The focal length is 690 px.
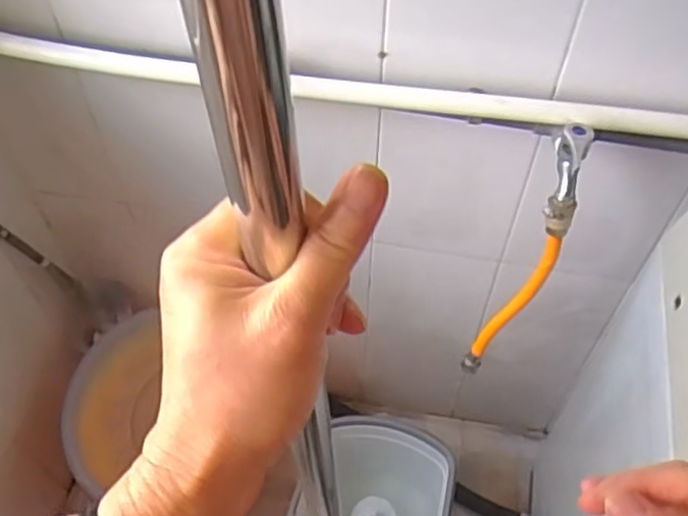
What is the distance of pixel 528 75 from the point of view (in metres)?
0.794

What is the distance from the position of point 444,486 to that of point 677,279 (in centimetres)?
68.8

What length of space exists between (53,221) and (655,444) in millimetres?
962

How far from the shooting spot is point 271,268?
9.96 inches

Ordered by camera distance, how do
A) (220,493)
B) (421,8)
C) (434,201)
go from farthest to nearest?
(434,201) > (421,8) > (220,493)

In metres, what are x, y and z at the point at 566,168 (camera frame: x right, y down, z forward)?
(0.234, -0.094, 0.718)

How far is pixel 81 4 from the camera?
1077 mm

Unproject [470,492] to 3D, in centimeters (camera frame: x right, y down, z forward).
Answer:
(26.0, 48.1, 141.2)

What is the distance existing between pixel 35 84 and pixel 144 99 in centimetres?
18.7

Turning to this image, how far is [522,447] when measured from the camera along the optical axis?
60.89 inches

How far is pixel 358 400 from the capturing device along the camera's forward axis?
1.589 meters

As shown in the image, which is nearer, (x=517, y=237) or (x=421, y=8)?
(x=421, y=8)

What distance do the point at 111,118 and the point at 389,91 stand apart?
59.6cm

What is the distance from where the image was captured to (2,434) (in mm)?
1178

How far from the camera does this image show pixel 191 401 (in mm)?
244

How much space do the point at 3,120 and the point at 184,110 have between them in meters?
0.309

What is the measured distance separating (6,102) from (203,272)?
3.055 ft

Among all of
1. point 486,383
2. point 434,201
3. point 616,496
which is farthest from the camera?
point 486,383

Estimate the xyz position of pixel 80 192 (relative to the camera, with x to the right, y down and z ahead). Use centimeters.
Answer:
(-44.4, -11.1, 117.9)

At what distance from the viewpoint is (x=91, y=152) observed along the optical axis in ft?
3.851

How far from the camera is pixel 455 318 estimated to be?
143.4cm

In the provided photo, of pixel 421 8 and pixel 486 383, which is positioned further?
pixel 486 383

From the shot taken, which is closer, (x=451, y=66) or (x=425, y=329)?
(x=451, y=66)
